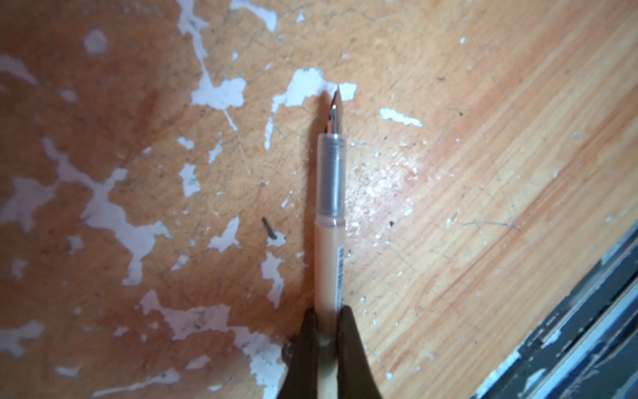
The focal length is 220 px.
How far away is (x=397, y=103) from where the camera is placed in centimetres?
8.9

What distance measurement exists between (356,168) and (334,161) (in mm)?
16

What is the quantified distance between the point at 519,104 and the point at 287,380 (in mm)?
138

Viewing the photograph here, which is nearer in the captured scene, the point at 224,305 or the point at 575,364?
the point at 224,305

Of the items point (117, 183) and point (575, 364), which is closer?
point (117, 183)

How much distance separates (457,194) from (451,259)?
0.100 feet

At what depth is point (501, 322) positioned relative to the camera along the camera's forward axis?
0.126 m

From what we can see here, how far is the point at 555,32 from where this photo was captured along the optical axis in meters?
0.100

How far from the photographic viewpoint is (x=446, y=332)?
11.8 cm

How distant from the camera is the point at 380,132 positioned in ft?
0.295

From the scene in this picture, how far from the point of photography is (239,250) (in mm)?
85

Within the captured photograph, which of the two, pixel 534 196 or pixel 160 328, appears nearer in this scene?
pixel 160 328

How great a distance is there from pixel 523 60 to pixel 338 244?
11.1 cm

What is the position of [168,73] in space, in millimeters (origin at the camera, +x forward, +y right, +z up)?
(71, -49, 35)

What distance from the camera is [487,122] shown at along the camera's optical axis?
100 millimetres

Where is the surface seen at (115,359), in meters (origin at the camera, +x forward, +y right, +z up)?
(0.082, -0.077, -0.058)

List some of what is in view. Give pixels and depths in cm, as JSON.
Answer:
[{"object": "slim beige plastic pen", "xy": [330, 248], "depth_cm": 8.2}]

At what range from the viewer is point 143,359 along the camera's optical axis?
0.085 meters
